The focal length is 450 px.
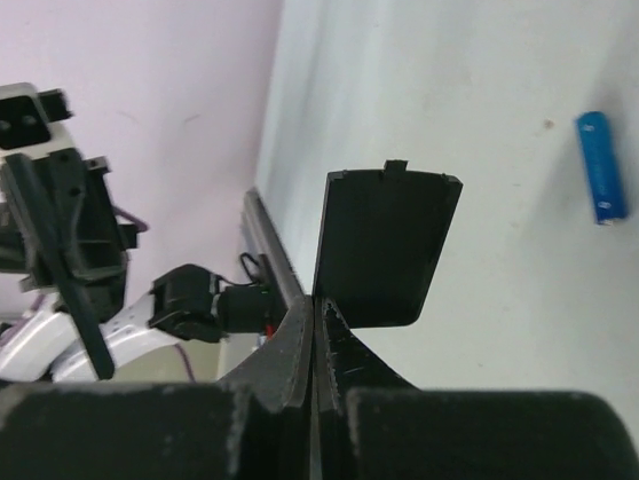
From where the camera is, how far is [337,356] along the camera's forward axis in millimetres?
91

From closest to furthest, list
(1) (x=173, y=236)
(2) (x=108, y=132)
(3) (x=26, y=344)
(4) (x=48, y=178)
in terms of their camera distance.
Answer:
(4) (x=48, y=178), (3) (x=26, y=344), (2) (x=108, y=132), (1) (x=173, y=236)

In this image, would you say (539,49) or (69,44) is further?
(69,44)

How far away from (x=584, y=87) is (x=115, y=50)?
679 mm

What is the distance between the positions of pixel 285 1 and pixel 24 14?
14.39 inches

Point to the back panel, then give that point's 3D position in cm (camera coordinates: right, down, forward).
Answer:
[387,243], at (2.0, 0.1, 13.4)

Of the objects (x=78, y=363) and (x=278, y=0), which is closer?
(x=78, y=363)

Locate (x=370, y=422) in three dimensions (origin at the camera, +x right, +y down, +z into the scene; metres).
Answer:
(0.004, 0.013, 0.032)

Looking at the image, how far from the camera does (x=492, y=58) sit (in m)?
0.235

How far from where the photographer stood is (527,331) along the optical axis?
202 mm

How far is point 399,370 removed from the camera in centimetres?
30.5

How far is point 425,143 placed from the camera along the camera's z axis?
0.292m

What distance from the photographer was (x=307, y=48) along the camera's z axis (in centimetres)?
54.7

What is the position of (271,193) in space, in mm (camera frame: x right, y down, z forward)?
(-70, -69, 667)

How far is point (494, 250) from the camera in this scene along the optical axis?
0.740ft

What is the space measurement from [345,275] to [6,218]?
0.380 metres

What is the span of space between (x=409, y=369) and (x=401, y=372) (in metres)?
0.011

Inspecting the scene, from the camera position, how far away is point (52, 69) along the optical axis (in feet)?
2.176
